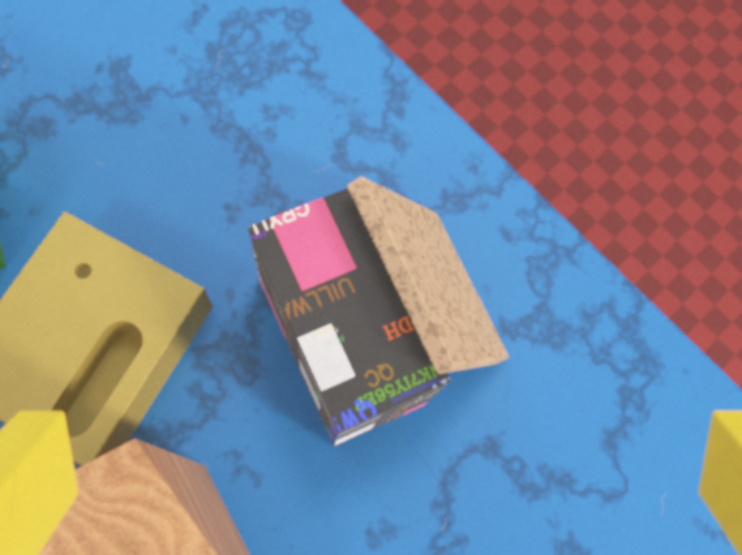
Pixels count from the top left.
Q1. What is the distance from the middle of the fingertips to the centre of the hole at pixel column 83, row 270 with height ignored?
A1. 0.114 m

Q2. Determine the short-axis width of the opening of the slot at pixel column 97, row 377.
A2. 0.014 m

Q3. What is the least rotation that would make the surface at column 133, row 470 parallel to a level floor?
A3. 49 degrees

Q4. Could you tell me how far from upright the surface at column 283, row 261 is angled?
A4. 90 degrees

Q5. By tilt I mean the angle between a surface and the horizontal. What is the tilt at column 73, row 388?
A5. 89 degrees

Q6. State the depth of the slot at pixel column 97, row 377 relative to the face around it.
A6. 0.015 m

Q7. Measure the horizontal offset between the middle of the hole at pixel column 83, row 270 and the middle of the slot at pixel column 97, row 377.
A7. 0.037 m

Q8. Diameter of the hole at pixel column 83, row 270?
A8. 0.006 m

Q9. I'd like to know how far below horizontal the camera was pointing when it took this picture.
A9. 73 degrees

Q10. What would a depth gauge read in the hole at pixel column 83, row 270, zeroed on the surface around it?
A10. 0.004 m

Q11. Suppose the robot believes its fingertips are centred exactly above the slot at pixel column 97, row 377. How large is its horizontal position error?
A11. 0.088 m

